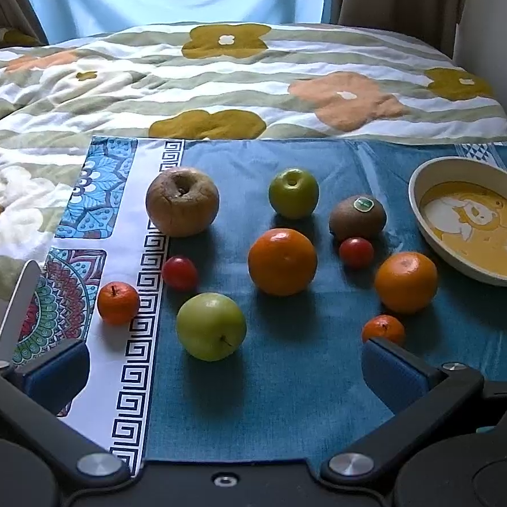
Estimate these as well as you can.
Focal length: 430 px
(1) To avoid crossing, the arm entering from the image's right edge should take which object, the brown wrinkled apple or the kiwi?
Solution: the kiwi
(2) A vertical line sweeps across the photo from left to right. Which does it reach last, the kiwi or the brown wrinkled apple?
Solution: the kiwi
